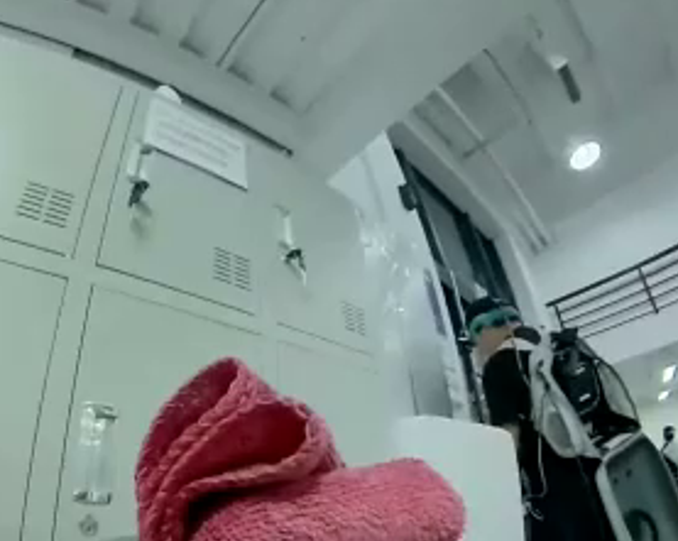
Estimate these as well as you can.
depth of the red cloth @ (223, 525) = 64 mm
range the red cloth @ (223, 525) to the spot at (28, 59) = 761 mm
extra camera distance the spot at (473, 285) compared to the spot at (243, 33) = 2504 mm
the spot at (456, 94) depth = 4238 mm
the spot at (270, 201) camera distance = 727 mm
foreground pick, the spot at (28, 59) vs the spot at (473, 280) = the spot at (28, 59)
distance camera to the spot at (343, 417) = 592 mm
